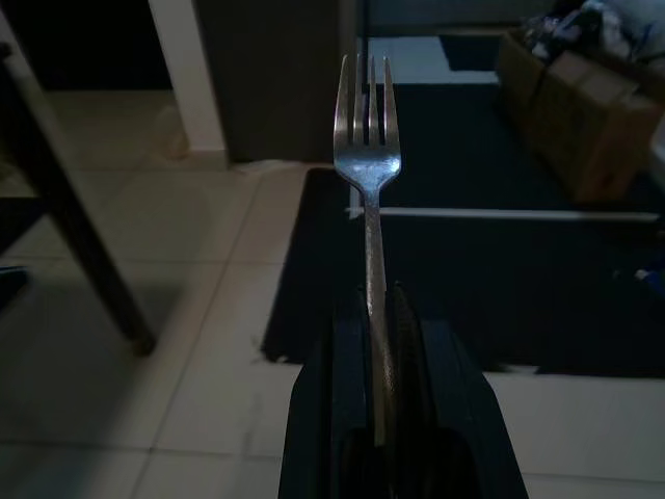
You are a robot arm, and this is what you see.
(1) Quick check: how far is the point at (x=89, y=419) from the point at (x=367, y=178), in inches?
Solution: 37.7 in
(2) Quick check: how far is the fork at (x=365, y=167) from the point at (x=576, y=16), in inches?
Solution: 69.8 in
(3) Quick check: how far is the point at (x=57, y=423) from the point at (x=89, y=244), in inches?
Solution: 14.7 in
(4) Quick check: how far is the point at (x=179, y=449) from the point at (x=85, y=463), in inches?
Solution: 7.0 in
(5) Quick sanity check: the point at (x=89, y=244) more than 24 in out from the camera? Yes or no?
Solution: Yes
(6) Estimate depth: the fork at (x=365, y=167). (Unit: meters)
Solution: 0.127 m
